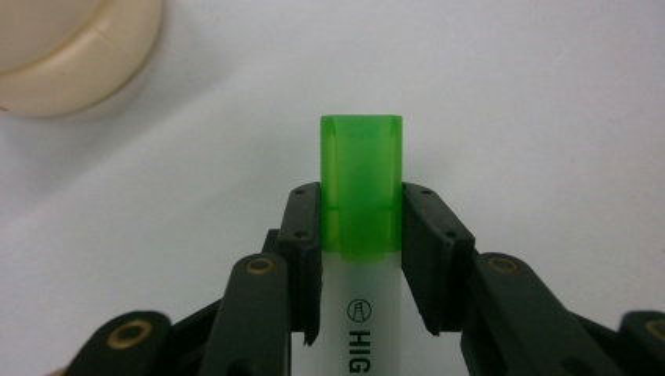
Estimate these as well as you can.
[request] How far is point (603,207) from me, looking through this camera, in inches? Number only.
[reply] 5.7
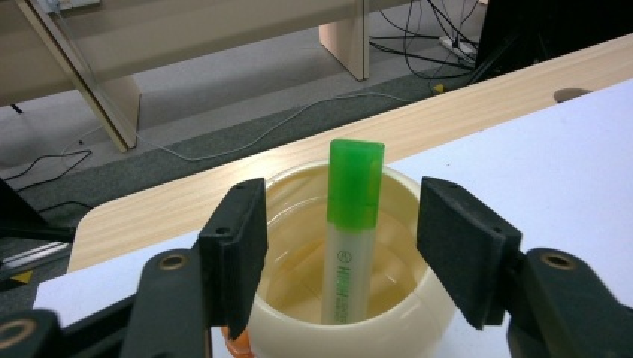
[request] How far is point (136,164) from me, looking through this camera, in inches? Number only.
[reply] 57.0
